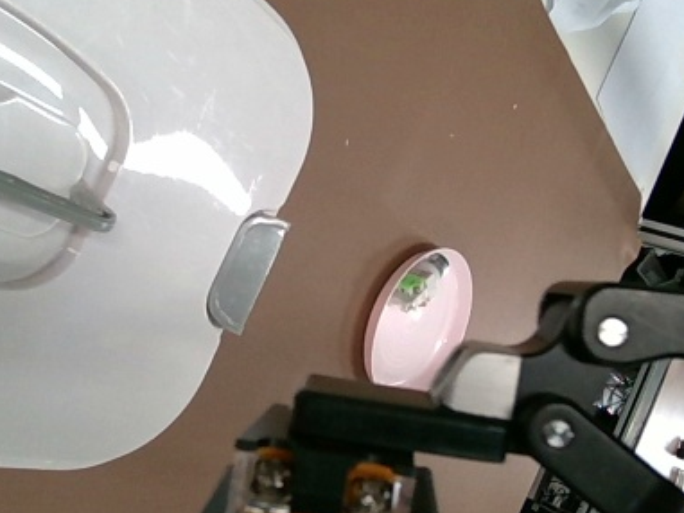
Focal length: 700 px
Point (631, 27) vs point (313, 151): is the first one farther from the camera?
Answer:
yes
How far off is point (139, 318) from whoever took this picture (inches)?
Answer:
12.5 inches
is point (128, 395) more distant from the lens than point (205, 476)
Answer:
no
